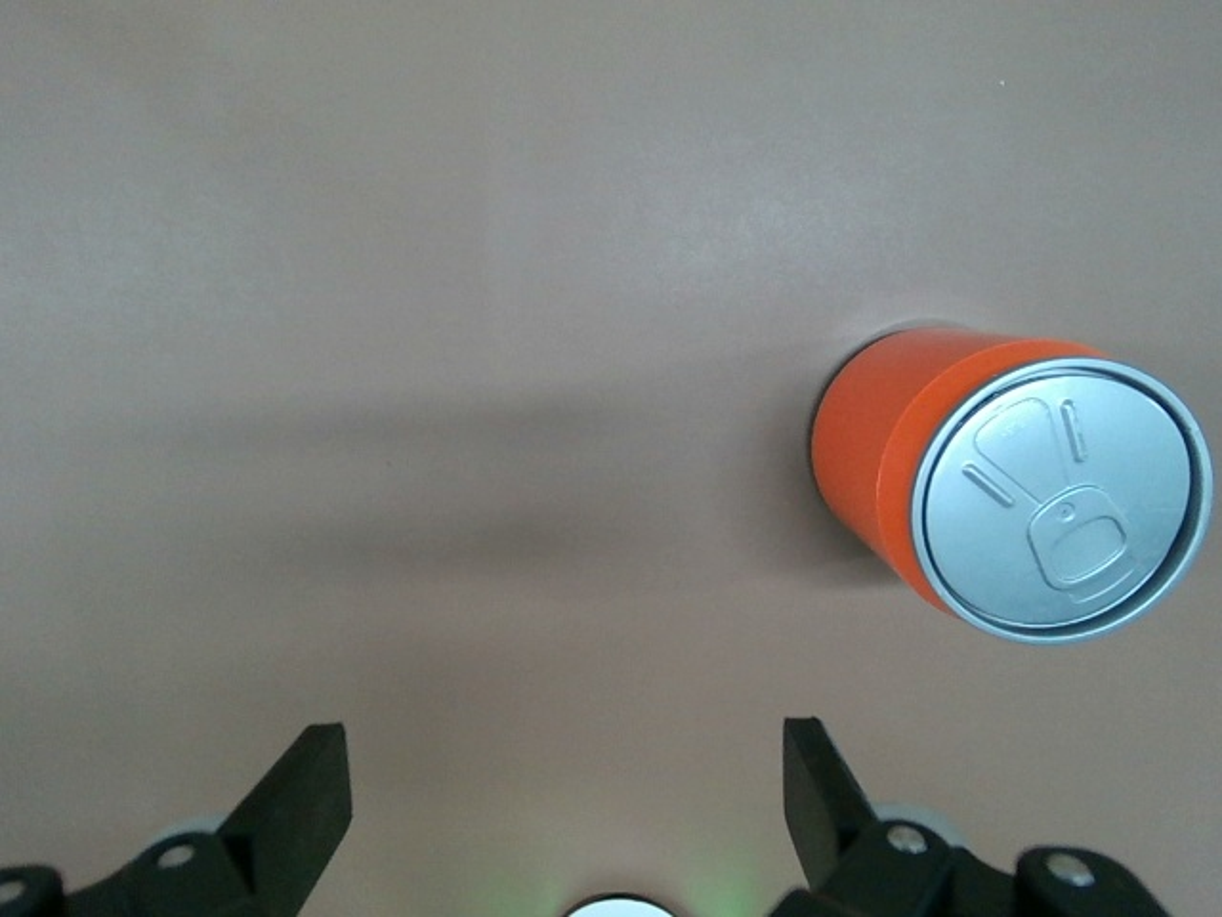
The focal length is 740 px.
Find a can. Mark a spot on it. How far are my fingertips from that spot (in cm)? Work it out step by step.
Where the fingertips would meet: pixel (567, 730), depth ~ 16.4 cm
Can: pixel (1024, 476), depth ~ 41.0 cm
Forward = object depth - fingertip depth = 41.0 - 16.4 = 24.6 cm
Right of the fingertips ~ 23.9 cm
Down from the fingertips ~ -5.1 cm
Straight-line distance = sqrt(forward**2 + right**2 + down**2) = sqrt(24.6**2 + 23.9**2 + (-5.1)**2) = 34.7 cm
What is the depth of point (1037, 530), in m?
0.41
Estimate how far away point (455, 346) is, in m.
0.60
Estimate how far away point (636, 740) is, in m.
0.67
